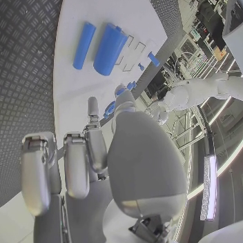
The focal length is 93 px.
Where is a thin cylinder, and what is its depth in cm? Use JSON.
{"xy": [85, 45], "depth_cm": 9.4}
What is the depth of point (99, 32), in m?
0.108
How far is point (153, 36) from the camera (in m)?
0.209
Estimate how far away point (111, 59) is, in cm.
12.9
